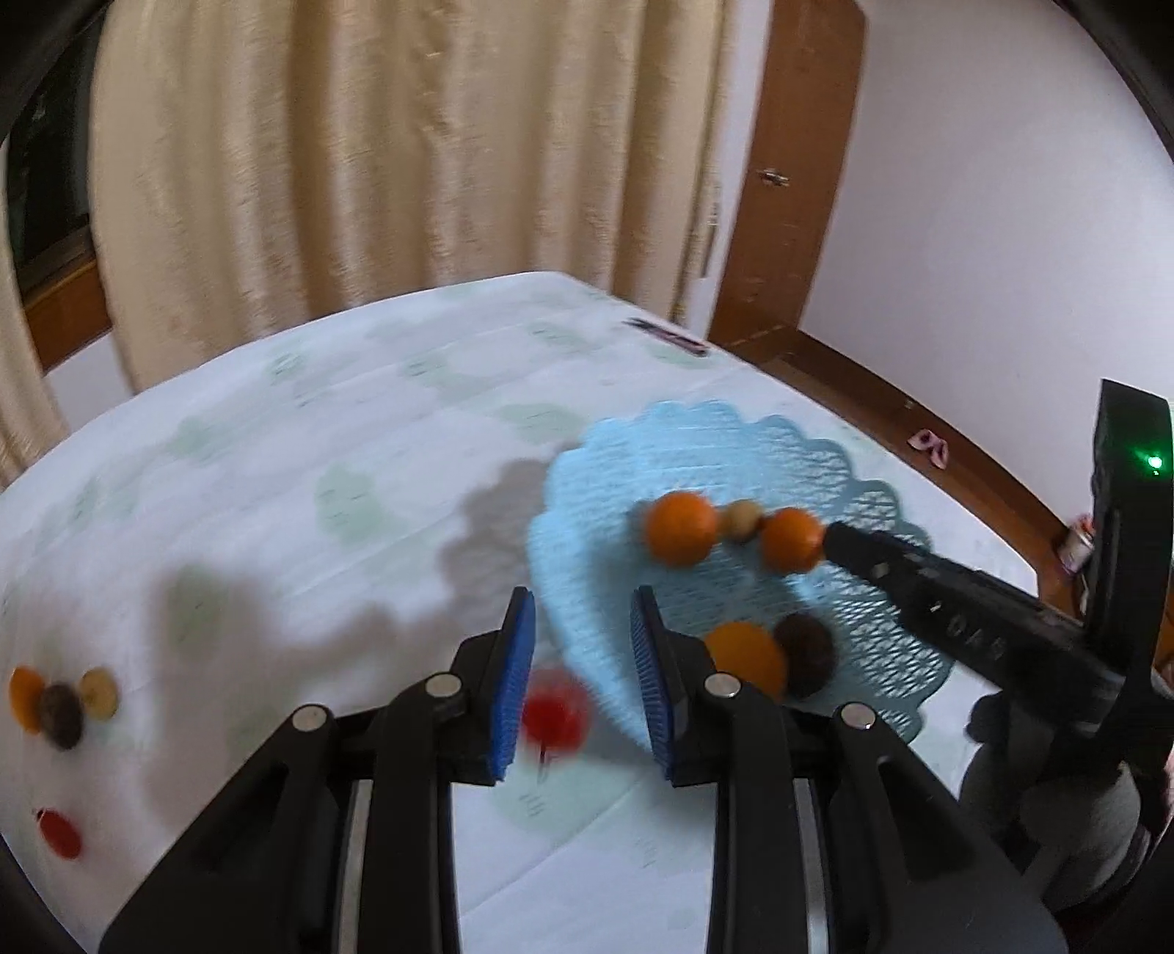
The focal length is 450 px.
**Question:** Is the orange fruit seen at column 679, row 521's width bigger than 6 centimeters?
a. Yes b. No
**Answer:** b

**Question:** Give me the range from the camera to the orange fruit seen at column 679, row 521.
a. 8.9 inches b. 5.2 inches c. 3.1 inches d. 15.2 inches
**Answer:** a

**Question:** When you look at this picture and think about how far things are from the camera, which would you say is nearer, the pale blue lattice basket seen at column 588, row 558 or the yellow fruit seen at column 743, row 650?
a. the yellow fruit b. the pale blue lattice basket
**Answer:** a

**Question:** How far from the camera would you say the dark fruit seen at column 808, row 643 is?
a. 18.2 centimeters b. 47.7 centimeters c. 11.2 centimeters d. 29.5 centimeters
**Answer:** a

